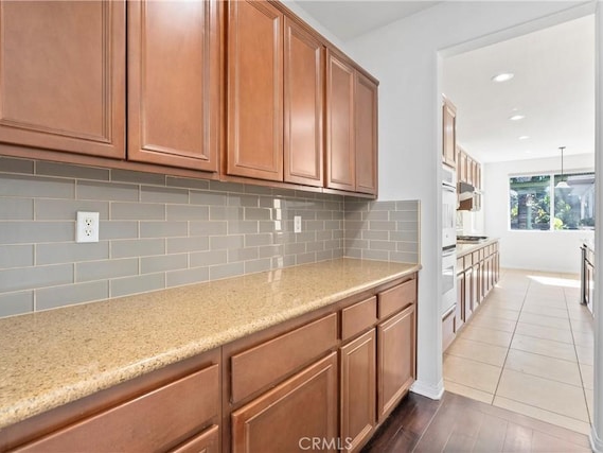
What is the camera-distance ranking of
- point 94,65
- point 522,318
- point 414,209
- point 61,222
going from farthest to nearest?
point 522,318 → point 414,209 → point 61,222 → point 94,65

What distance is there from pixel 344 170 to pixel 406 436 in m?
1.60

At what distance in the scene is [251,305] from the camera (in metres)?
1.16

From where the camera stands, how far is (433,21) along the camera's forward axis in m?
2.08

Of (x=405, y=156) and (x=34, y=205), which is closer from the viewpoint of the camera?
(x=34, y=205)

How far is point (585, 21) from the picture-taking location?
7.22 ft

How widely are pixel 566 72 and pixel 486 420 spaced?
3175mm

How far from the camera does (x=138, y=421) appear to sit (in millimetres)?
716

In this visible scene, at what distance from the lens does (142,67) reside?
3.35 feet

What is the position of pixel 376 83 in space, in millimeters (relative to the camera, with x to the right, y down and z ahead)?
(561, -1065, 2290)

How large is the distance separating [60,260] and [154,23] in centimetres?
88

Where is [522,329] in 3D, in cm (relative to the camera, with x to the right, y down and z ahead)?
(243, 112, 336)

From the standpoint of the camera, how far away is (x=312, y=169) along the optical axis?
174cm

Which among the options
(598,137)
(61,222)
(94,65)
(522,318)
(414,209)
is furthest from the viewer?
(522,318)

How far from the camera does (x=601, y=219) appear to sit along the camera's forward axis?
1544 millimetres

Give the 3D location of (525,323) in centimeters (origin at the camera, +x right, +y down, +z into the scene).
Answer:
(259, 112, 355)

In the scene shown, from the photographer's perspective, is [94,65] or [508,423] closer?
[94,65]

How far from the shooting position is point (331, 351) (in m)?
1.34

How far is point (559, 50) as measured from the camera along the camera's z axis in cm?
257

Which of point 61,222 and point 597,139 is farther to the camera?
point 597,139

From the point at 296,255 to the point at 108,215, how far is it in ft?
3.78

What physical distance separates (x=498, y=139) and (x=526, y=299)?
107 inches

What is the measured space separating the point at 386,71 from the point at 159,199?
187 centimetres
